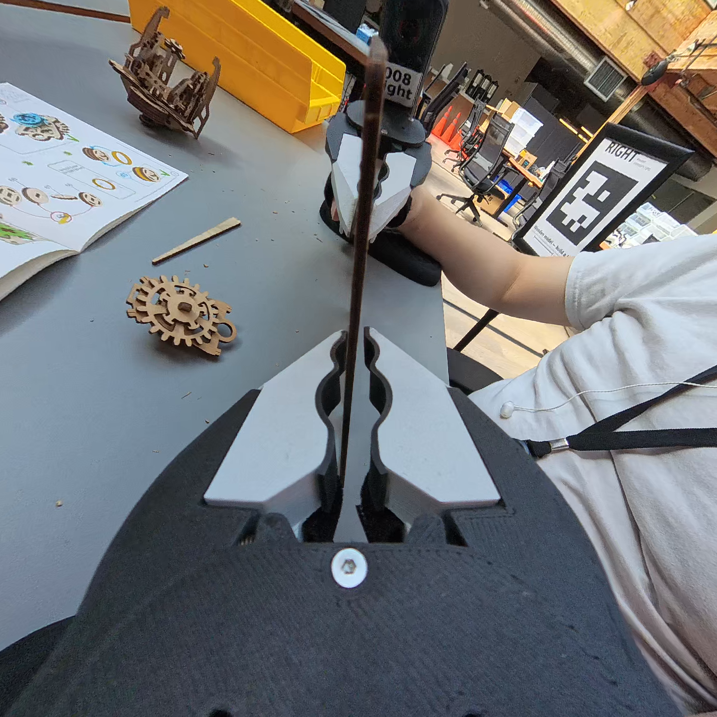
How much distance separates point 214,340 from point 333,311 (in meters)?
0.116

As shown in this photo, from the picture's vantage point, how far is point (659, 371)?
26.5 cm

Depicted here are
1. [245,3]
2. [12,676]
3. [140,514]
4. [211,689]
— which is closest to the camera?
[211,689]

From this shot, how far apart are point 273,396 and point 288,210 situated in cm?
32.2

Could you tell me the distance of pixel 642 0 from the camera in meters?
4.622

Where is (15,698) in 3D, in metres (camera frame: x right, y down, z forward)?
(-0.092, 0.092, 0.081)

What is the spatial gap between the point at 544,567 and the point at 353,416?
0.546ft

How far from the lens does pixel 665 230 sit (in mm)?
3712

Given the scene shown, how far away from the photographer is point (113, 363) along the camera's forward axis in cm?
16.0

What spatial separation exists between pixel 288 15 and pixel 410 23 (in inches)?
73.43

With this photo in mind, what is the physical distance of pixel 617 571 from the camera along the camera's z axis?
0.770 feet

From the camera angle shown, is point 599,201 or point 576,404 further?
point 599,201

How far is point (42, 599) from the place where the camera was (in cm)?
10.4

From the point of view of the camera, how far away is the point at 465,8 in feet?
16.351

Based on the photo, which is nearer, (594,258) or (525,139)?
(594,258)

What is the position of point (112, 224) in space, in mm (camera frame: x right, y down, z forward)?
(-172, -94, 211)

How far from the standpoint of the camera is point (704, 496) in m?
0.205
